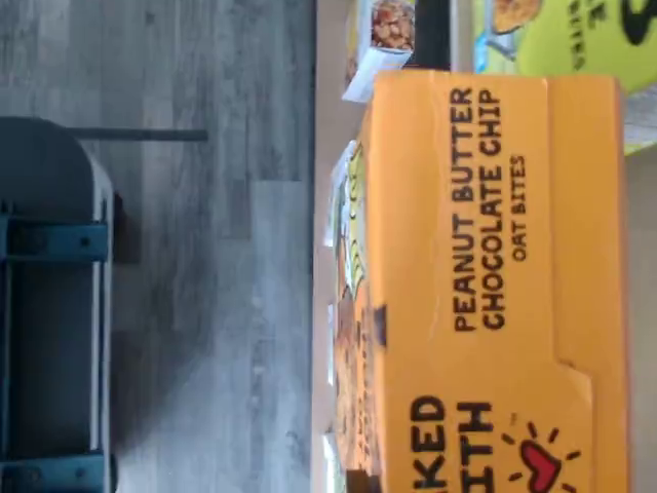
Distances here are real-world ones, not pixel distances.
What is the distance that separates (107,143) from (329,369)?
512 mm

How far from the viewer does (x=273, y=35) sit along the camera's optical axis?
1071 millimetres

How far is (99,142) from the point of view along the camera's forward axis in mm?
1010

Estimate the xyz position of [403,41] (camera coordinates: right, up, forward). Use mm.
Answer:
(87, 281, 809)

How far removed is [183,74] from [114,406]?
1.802 ft

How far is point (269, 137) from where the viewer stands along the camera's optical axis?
3.454 ft

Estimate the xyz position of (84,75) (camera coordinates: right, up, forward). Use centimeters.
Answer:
(-41.3, 29.7, 101.9)

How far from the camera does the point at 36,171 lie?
0.67 m

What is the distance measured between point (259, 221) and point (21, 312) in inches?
17.70

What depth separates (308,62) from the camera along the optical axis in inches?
42.37

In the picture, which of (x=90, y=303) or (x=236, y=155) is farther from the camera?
(x=236, y=155)

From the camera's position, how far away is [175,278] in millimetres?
1005

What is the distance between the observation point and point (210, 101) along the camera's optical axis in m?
1.04

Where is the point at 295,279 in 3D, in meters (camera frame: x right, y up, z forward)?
(-0.071, -0.037, 1.036)

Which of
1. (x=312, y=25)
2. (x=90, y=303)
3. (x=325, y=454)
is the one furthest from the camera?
(x=312, y=25)

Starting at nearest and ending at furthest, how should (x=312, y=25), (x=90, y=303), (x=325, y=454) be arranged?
(x=90, y=303) < (x=325, y=454) < (x=312, y=25)

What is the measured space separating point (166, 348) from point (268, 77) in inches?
19.05

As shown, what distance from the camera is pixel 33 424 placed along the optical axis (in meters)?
0.64

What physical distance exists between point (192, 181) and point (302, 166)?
0.18 metres

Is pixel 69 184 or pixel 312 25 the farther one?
pixel 312 25

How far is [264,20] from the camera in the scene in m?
1.07

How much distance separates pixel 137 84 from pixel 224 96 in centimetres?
14.2
